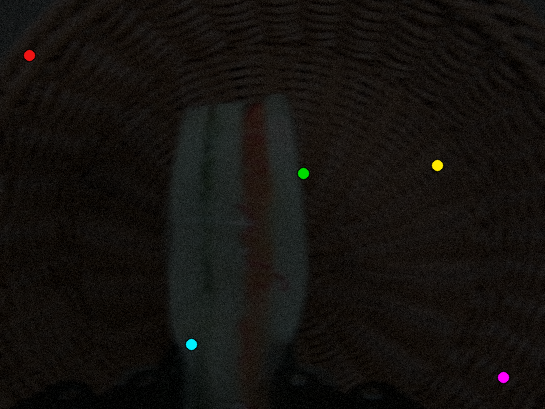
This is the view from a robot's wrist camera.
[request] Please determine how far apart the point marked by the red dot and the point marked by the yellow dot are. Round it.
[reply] 7 inches
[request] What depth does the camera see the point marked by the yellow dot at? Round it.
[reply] 8 inches
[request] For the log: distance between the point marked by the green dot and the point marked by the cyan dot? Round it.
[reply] 4 inches
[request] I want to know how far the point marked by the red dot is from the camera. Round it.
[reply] 6 inches
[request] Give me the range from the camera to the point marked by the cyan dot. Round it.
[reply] 5 inches
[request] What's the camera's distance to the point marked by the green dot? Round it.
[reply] 8 inches
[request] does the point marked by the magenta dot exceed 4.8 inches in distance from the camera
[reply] yes
